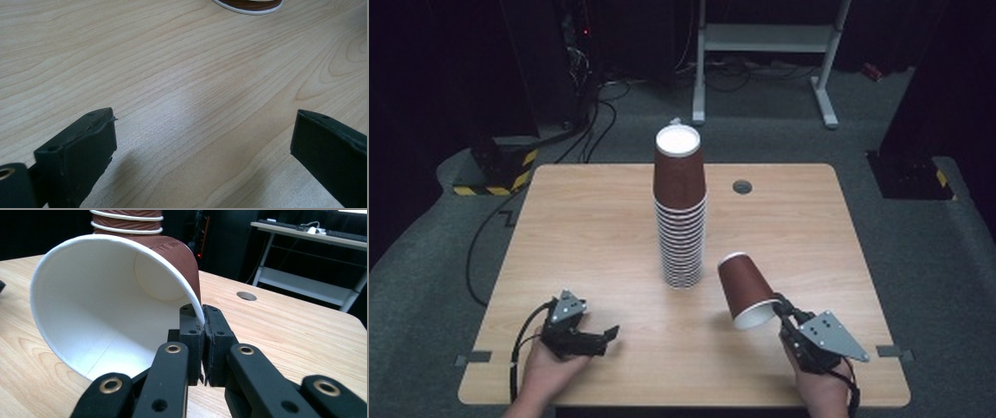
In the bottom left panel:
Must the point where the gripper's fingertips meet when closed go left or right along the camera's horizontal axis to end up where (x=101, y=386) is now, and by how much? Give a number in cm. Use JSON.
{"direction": "left", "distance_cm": 3.4}

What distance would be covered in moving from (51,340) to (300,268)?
1944mm

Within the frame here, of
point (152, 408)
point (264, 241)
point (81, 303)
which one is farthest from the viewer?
point (264, 241)

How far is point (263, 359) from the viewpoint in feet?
0.22

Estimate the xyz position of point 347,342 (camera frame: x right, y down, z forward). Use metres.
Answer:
(0.301, 0.050, 0.340)

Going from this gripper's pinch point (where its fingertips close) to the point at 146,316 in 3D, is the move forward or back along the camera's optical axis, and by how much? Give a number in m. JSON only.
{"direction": "forward", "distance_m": 0.071}

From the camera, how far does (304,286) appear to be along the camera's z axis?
1.61 m

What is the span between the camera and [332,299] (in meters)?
1.54

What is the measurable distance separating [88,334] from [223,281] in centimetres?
43.7

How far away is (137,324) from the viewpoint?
0.588 ft

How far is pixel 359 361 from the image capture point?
29.5 centimetres

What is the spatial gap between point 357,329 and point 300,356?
20.8 centimetres

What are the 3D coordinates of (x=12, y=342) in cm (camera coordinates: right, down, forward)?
(-21.9, 3.5, 24.0)

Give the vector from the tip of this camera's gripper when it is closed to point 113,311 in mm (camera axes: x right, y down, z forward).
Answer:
(-72, -12, 60)

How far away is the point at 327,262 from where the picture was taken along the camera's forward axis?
1538mm

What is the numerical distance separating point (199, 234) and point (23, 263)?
5.616 ft

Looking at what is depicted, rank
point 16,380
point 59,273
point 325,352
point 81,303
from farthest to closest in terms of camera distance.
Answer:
point 325,352 → point 16,380 → point 81,303 → point 59,273

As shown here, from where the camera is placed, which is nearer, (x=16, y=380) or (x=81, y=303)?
(x=81, y=303)

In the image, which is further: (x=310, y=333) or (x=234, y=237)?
(x=234, y=237)

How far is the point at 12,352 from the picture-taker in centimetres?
22.7

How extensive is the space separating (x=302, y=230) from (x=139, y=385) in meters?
1.55

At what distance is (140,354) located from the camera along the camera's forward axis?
0.16m

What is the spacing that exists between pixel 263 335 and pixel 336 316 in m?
0.24

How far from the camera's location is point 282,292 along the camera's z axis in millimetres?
1905

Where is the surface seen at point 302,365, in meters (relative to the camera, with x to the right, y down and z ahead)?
(0.174, 0.074, 0.271)

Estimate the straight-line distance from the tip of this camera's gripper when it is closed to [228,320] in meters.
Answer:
0.25

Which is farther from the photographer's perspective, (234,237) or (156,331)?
(234,237)
